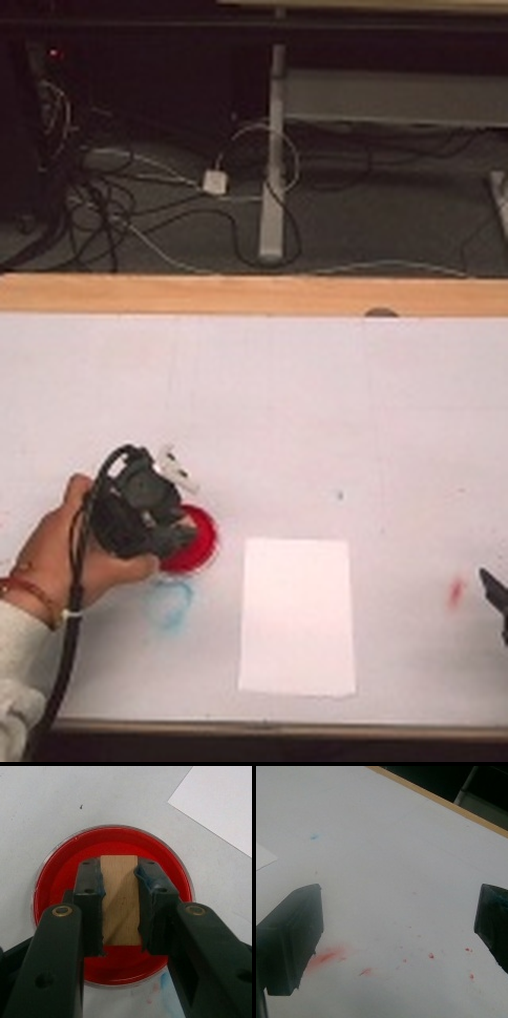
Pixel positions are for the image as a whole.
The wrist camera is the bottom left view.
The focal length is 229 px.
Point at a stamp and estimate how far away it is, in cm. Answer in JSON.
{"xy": [120, 900], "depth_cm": 9.9}
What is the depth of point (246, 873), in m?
0.125
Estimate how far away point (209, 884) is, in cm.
12.5
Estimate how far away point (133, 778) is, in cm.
13.4
